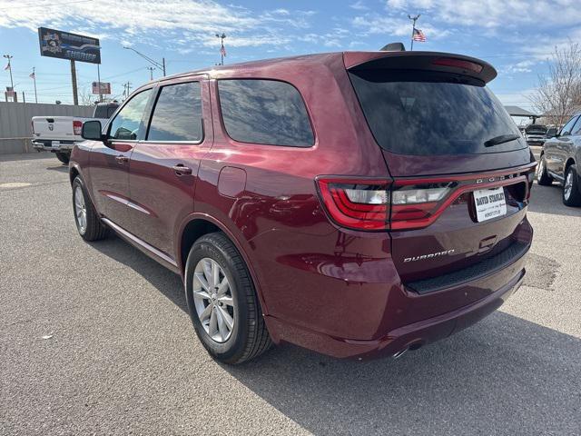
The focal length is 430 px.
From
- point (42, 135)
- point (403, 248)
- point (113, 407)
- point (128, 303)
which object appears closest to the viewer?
point (403, 248)

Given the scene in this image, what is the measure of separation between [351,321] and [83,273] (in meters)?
3.22

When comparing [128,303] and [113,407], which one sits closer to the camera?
[113,407]

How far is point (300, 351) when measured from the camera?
9.61 ft

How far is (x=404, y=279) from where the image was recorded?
6.54 feet

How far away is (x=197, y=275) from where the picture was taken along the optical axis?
9.37ft

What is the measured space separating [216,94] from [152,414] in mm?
1958

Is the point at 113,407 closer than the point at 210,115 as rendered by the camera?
Yes

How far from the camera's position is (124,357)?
9.13 feet

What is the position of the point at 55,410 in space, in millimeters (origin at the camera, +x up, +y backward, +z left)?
(-1021, -2281, 1248)

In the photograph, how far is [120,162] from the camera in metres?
3.86

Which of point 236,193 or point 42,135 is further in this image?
point 42,135

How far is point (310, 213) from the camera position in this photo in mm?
1991

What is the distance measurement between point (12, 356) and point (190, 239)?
4.41ft

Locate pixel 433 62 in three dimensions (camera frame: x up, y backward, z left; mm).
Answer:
(816, -2246, -749)

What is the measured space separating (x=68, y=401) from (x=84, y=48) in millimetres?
42955

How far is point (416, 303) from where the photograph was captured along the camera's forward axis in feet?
6.54

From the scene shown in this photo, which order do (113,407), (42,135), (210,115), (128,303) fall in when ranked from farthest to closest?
(42,135), (128,303), (210,115), (113,407)

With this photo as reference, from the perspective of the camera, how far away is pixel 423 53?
85.7 inches

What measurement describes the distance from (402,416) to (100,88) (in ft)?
202

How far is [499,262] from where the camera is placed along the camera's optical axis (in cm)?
244

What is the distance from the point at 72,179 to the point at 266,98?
393 centimetres

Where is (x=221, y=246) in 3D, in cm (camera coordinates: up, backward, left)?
(-17, -250, 40)
